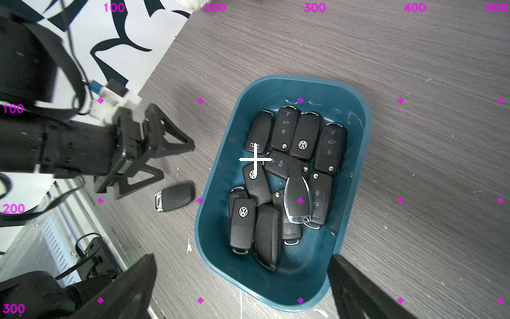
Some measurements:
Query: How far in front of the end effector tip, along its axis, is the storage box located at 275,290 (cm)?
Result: 5.9 cm.
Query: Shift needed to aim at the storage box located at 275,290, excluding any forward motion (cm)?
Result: 3.1 cm right, 12.7 cm down.
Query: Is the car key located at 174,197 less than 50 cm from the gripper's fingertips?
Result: Yep.
